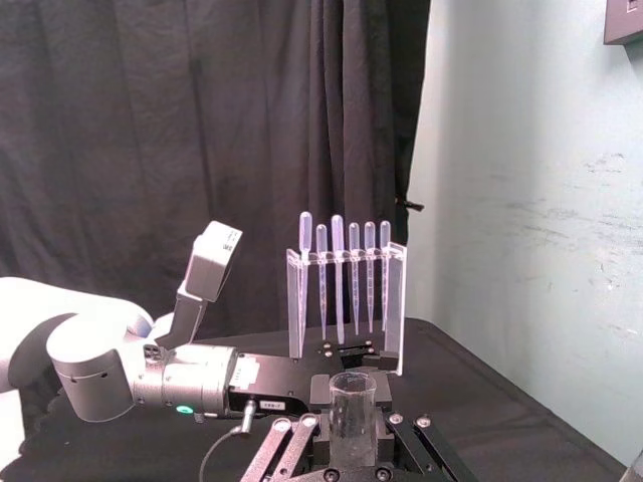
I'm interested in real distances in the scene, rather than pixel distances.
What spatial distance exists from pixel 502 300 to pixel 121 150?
1103 mm

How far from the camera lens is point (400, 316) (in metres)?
0.57

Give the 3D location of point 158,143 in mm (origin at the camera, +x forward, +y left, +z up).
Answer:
(1109, 471, 294)

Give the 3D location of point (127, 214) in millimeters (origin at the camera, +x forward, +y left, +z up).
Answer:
(1145, 576, 96)

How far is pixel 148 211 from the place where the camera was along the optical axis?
3.766 ft

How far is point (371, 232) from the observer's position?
1.801 ft

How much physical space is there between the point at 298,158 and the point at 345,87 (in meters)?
0.27

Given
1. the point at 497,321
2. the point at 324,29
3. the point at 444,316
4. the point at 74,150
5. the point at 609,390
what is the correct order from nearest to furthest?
the point at 609,390, the point at 324,29, the point at 497,321, the point at 74,150, the point at 444,316

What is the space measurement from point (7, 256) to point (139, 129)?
54.6 centimetres

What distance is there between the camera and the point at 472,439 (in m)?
0.44

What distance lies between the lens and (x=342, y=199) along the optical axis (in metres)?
0.97

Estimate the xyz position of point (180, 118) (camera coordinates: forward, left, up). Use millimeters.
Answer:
(1100, 405, 359)

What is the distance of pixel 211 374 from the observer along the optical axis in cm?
32.9

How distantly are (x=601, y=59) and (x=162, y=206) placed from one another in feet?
3.55

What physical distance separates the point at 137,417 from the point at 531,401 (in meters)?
0.51

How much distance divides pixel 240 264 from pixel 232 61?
1.886 ft

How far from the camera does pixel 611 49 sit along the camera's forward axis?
66.1 centimetres

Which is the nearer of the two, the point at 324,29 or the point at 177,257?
the point at 324,29

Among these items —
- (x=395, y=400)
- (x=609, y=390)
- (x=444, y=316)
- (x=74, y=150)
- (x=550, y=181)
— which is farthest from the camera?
(x=444, y=316)

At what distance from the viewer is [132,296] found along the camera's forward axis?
3.932ft

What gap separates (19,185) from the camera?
3.630 ft

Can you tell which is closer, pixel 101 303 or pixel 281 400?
pixel 281 400

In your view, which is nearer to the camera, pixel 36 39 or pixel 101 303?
pixel 101 303
